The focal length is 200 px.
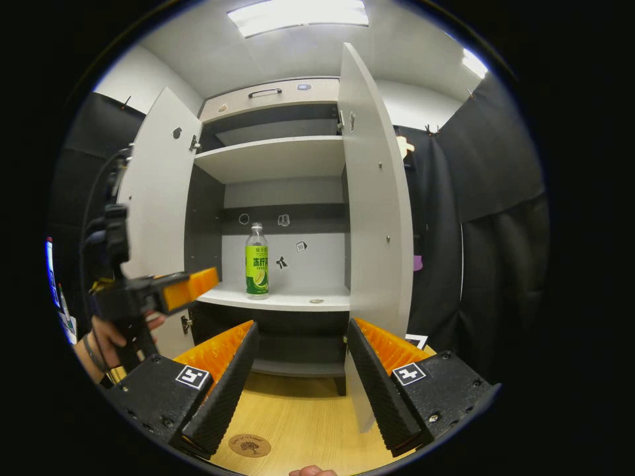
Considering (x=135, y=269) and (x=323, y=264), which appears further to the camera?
(x=323, y=264)

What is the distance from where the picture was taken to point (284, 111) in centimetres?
50.3

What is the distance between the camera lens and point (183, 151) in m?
0.440

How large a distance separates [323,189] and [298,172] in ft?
0.401

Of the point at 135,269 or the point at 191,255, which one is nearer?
the point at 135,269

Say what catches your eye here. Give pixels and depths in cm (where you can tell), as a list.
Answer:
- wooden table (303, 416)
- round brown coaster (249, 445)
- green label (256, 263): 51.8 cm

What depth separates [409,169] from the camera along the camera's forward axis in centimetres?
89.2

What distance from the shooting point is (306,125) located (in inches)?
23.69

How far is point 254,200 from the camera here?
0.781m

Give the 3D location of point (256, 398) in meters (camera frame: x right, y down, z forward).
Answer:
(-0.152, 0.501, 0.349)

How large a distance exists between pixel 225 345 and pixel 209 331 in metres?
0.653

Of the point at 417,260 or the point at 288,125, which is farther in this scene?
the point at 417,260

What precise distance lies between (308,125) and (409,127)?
72.6cm

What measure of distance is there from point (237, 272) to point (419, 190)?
37.88 inches

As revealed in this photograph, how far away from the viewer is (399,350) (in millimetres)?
92

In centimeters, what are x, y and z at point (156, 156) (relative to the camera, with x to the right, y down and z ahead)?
(-39.6, -25.5, 32.9)

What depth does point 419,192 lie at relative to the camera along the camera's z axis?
2.908ft

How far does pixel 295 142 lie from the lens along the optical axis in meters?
0.485
